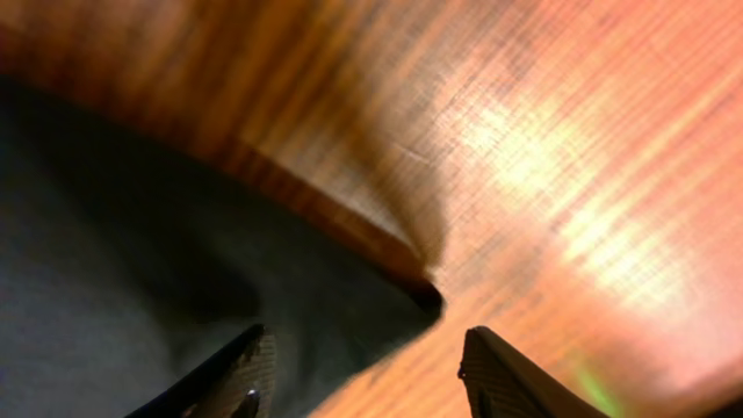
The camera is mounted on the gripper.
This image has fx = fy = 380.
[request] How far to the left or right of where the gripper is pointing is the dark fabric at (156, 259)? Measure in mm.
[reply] left: 49mm
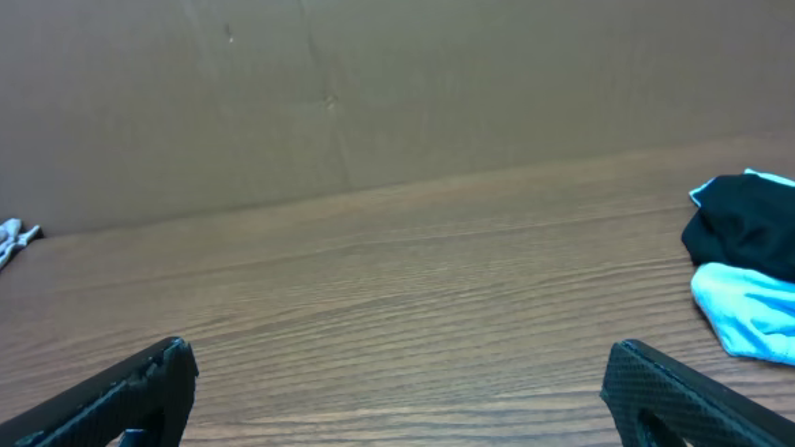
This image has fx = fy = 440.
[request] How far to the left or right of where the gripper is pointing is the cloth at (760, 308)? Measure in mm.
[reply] right: 240mm
